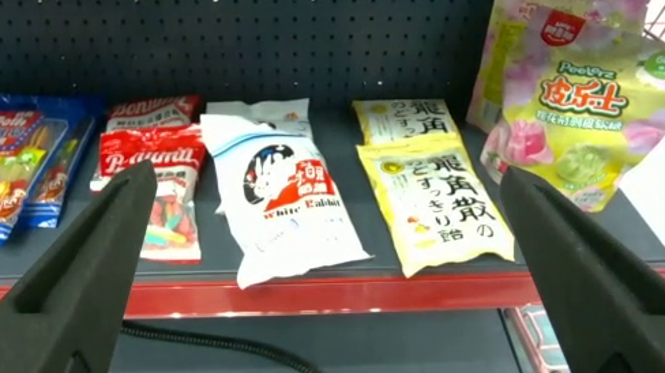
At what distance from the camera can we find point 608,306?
0.289 ft

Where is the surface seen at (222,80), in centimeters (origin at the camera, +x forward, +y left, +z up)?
(59.0, 14.4, 13.9)

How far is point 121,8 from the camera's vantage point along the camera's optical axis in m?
0.52

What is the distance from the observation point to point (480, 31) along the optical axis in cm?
57.3

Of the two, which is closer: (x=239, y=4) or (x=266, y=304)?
(x=266, y=304)

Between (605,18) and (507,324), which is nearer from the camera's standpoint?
(605,18)

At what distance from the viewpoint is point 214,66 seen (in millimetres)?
576

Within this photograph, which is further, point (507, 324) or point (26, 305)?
point (507, 324)

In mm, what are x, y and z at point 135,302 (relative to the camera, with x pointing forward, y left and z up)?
(413, 186, -111)

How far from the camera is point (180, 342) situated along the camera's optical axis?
2.371ft

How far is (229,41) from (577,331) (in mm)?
533

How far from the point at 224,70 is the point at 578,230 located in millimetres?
537

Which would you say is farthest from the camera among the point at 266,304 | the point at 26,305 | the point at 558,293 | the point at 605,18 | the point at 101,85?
the point at 101,85

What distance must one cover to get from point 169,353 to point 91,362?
70.4cm

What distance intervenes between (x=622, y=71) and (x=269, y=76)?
383 mm

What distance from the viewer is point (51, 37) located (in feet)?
1.75

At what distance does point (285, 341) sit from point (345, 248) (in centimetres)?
37.2

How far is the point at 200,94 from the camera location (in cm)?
60.1

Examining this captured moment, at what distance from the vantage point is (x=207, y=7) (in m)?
0.53

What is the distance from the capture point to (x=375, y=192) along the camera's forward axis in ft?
1.66

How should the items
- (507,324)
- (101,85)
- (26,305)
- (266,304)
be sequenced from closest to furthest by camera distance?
(26,305), (266,304), (101,85), (507,324)

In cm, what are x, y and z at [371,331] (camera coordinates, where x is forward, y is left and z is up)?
(76.1, -6.5, -24.5)

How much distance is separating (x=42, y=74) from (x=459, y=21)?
53.2 centimetres
